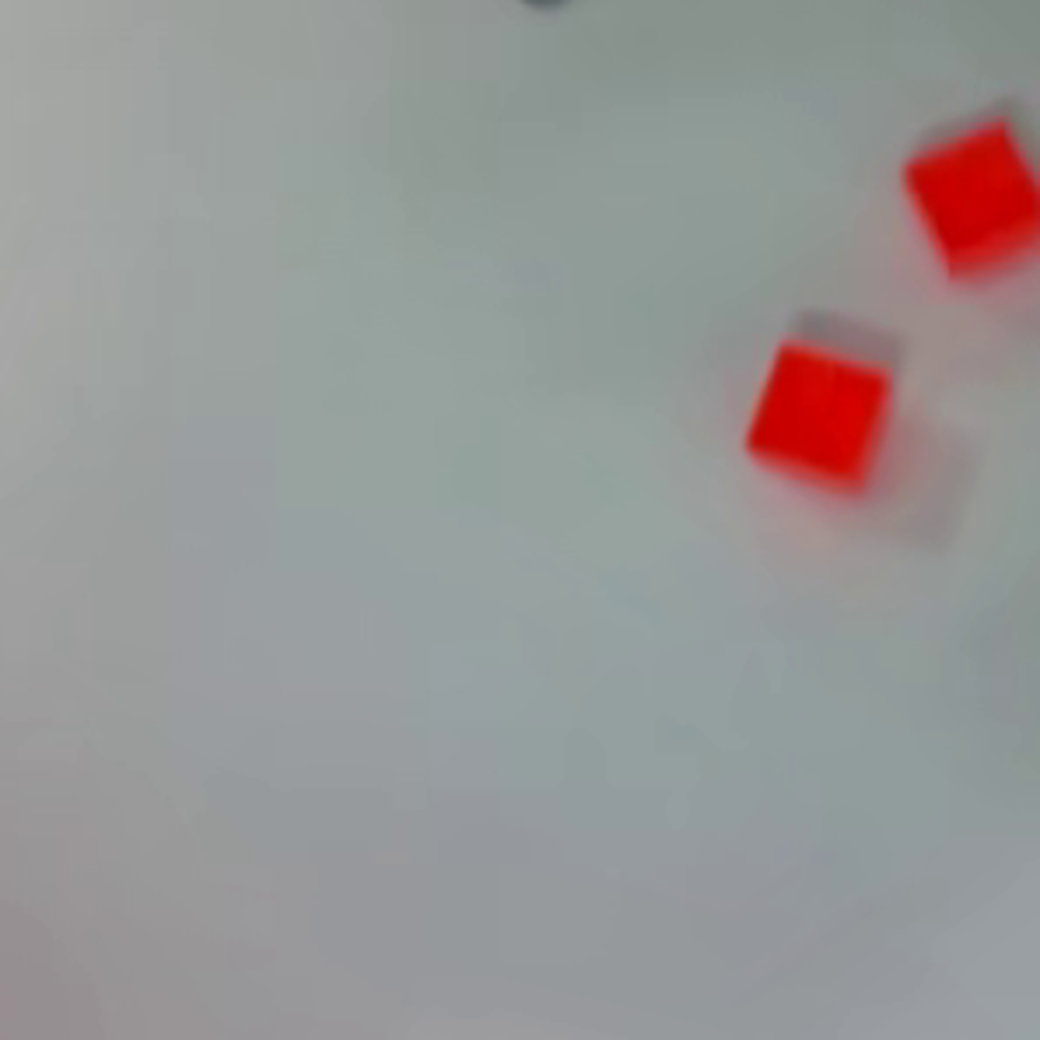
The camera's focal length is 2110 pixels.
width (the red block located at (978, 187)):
0.6 in
